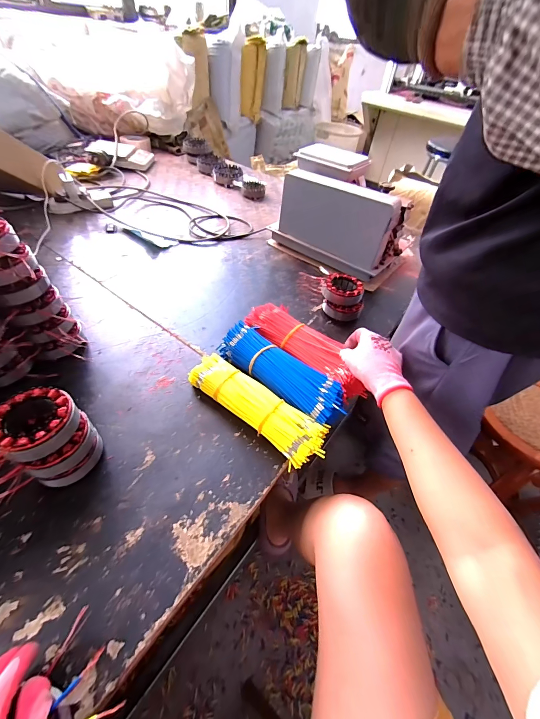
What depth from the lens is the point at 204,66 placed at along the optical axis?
1502 mm

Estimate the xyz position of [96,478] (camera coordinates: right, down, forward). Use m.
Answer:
(-0.243, 0.166, 0.437)

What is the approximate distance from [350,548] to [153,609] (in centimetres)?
23.3

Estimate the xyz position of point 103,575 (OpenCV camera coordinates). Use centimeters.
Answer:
(-19.1, 24.9, 35.9)

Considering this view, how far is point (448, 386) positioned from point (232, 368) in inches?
12.81

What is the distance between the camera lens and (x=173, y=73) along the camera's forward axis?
4.419ft

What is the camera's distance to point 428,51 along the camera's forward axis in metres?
0.243

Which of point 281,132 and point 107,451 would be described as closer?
point 107,451

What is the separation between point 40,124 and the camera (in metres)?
1.230

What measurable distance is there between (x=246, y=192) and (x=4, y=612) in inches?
46.73

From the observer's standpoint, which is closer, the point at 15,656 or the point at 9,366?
the point at 15,656

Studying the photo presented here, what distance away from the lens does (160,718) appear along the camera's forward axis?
2.138ft

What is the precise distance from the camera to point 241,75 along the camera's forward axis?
1.651 metres

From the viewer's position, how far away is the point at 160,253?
0.839m

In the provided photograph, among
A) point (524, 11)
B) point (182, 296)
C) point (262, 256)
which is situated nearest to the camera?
point (524, 11)

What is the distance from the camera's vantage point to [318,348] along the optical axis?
57.3 cm

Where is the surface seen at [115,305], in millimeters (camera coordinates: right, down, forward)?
(-332, -116, 669)

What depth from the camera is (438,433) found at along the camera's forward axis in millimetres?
358

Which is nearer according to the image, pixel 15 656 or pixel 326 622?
pixel 15 656

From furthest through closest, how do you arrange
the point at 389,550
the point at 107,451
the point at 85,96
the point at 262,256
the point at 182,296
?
the point at 85,96 → the point at 262,256 → the point at 182,296 → the point at 107,451 → the point at 389,550

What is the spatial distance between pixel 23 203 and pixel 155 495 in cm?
100.0

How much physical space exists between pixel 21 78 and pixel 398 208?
1.392 meters

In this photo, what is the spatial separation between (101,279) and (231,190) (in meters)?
0.667
